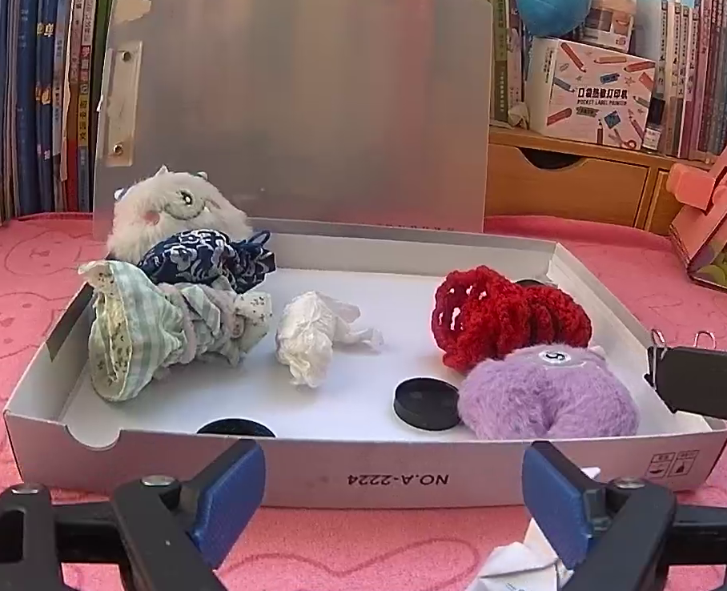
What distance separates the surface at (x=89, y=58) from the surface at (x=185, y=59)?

Approximately 8.3 centimeters.

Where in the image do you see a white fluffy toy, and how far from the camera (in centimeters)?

(x=172, y=206), 33.8 centimeters

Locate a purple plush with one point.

(x=547, y=398)

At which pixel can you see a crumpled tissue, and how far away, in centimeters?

(x=316, y=325), 29.3 centimeters

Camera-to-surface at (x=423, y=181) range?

Approximately 48.2 centimeters.

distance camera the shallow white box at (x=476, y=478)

Approximately 21.4 centimeters.

